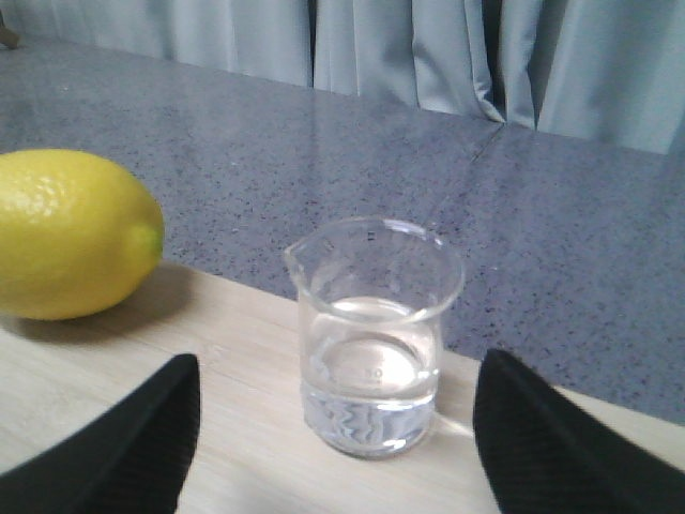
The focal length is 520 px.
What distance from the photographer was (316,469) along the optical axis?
0.16 m

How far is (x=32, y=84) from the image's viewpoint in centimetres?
53.5

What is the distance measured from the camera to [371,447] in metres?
0.16

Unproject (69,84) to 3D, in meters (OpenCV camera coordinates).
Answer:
(-0.283, -0.165, 0.539)

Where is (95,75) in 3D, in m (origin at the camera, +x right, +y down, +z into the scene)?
(-0.269, -0.183, 0.567)

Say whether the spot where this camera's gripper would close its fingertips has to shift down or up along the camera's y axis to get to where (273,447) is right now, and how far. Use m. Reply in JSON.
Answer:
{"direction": "down", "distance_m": 0.031}

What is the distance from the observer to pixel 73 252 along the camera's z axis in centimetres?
17.7

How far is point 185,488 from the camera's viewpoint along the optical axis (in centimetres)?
10.0

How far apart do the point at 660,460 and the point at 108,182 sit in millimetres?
180

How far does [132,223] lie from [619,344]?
0.21 m

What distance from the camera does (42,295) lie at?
0.18 m

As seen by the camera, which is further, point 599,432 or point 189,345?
point 189,345

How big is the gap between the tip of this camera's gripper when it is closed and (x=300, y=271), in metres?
0.04

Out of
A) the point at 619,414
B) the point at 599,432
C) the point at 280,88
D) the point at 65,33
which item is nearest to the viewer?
the point at 599,432

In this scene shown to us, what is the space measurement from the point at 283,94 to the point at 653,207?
1.142ft

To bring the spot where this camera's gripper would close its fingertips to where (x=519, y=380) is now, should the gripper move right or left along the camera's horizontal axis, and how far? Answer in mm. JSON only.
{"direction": "right", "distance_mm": 31}

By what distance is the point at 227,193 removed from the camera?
0.35 m

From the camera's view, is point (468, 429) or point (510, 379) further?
point (468, 429)

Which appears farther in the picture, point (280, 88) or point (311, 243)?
point (280, 88)

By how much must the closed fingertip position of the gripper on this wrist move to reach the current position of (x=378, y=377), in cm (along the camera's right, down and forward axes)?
(0.8, 0.5, 2.9)

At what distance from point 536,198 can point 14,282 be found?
0.995ft

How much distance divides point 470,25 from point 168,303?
1.138 feet

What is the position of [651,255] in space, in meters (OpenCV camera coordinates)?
(0.173, 0.005, 0.300)

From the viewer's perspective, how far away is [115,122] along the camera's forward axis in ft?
1.48

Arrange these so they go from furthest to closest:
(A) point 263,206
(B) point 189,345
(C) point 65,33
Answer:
(C) point 65,33 > (A) point 263,206 > (B) point 189,345

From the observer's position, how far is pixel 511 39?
43.3 centimetres

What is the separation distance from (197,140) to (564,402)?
0.39m
